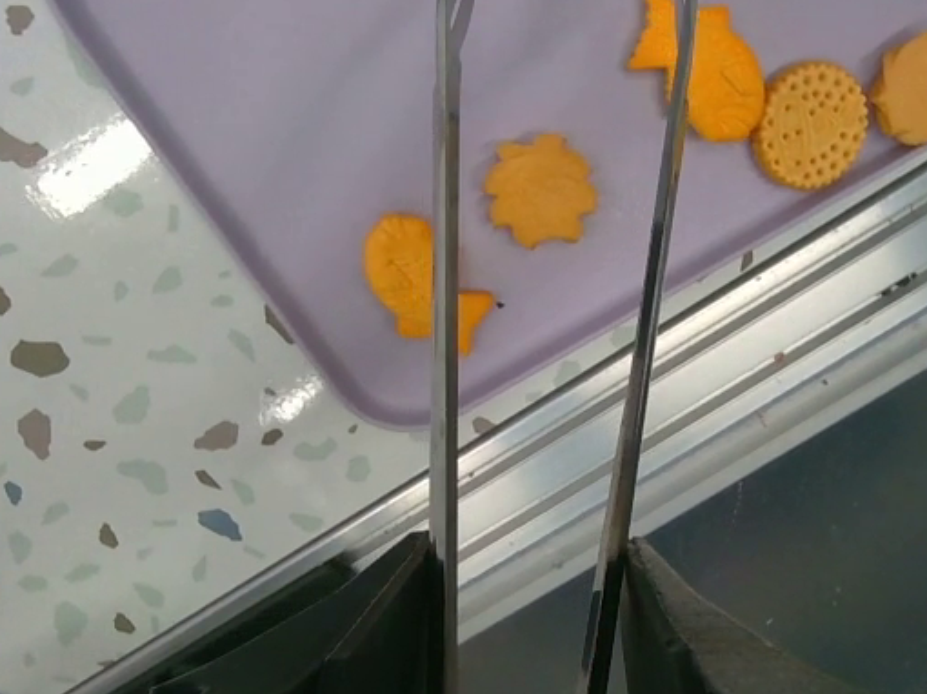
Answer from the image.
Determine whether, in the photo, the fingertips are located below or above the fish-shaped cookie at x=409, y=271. In the photo, the fingertips are below the fish-shaped cookie at x=409, y=271.
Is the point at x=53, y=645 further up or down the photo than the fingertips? In the photo, the point at x=53, y=645 appears further down.
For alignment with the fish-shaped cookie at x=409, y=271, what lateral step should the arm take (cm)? From here, 5.2 centimeters to the left.
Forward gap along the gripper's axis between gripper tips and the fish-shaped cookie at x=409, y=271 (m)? Roughly 0.149 meters.
